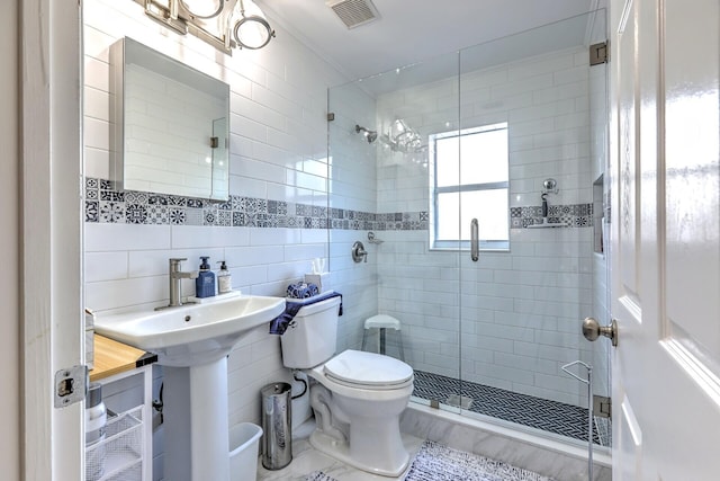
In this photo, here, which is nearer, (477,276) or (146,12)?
(146,12)

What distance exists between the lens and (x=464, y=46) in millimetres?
2240

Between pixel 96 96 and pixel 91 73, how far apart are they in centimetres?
7

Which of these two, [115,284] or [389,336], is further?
[389,336]

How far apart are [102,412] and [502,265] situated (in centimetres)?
230

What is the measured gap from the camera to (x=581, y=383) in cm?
216

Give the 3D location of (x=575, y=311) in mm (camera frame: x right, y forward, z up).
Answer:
(1385, 2162, -456)

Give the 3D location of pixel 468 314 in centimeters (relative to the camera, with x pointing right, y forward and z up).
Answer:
(80, 248, -55)

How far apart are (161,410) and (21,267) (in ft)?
3.65

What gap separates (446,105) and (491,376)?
203 cm

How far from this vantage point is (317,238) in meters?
2.22

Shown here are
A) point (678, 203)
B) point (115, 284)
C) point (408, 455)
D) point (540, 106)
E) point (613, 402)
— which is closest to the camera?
point (678, 203)

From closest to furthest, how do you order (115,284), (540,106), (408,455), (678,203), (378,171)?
(678,203) → (115,284) → (408,455) → (540,106) → (378,171)

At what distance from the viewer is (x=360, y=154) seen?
263 centimetres

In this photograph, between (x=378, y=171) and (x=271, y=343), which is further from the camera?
(x=378, y=171)

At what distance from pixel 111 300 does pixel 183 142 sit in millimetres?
687

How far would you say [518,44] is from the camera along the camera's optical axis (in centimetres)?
216

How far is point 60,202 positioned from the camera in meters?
0.48

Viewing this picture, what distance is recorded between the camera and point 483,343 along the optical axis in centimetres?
246

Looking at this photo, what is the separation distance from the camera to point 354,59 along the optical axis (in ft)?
7.70

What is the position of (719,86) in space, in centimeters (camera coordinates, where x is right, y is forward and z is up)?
(32, 30, 14)

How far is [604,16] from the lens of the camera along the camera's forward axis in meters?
1.75

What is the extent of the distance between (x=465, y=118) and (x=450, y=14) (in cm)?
76
